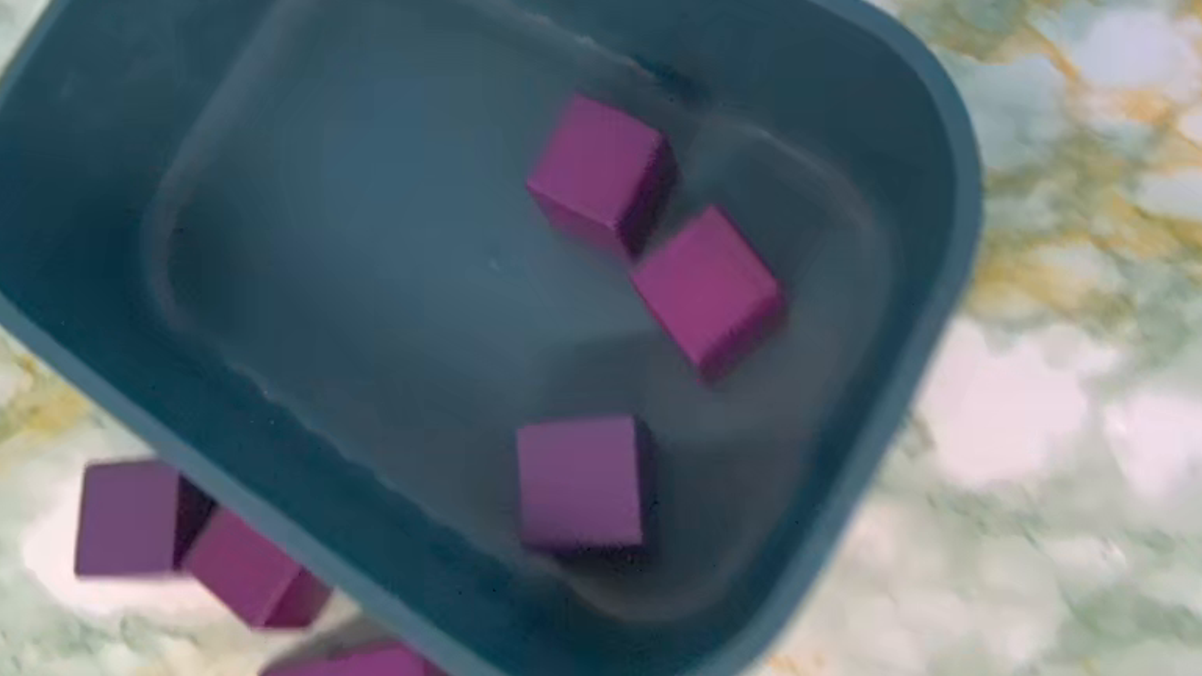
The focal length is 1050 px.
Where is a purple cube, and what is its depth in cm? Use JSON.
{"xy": [601, 176], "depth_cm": 27.8}
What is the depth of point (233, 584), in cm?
26.9
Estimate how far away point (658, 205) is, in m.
0.298
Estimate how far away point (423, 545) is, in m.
0.281
